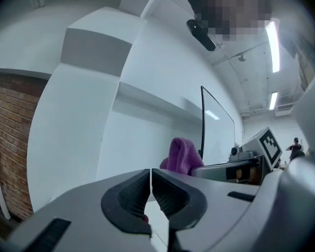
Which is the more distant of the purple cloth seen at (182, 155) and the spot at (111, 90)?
spot at (111, 90)

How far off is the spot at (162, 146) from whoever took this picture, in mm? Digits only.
759

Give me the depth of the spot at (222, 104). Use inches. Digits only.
60.4

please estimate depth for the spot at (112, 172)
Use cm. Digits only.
51.1

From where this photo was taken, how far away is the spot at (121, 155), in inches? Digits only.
22.3

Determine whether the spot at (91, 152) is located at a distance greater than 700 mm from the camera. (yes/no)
No.

